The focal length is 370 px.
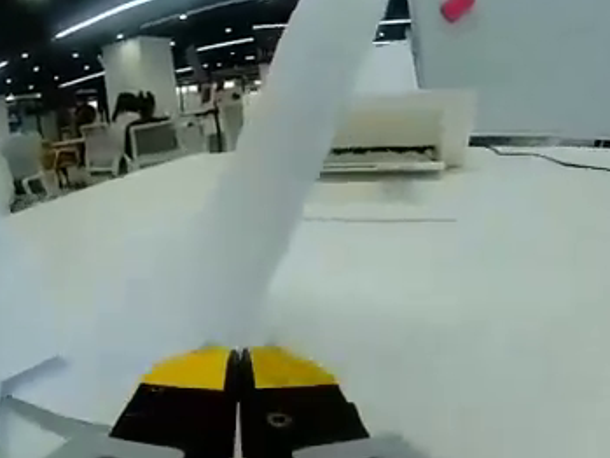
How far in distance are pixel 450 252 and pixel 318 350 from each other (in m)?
0.18

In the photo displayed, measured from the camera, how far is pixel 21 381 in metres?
0.16

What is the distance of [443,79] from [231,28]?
184.38 inches

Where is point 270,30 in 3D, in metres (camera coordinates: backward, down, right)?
(-2.774, -1.665, -0.247)

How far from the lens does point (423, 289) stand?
27.5 centimetres

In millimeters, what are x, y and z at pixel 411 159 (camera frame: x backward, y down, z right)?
(-694, -129, 212)

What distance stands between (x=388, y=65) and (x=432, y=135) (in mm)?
322

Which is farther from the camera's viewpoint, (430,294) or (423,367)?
(430,294)

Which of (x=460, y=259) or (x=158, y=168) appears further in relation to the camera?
(x=158, y=168)

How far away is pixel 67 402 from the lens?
0.514ft

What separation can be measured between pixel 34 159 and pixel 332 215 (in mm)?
3040

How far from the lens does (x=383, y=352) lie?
21.0 cm

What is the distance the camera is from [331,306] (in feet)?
0.87

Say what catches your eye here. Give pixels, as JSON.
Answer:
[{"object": "paper strip", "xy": [271, 161]}, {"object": "worktop", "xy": [551, 284]}]

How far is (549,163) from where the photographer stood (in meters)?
0.65

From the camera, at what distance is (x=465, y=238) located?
13.99 inches

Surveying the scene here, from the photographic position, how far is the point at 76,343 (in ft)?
0.69

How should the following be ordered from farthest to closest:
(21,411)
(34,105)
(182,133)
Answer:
(34,105) > (182,133) > (21,411)
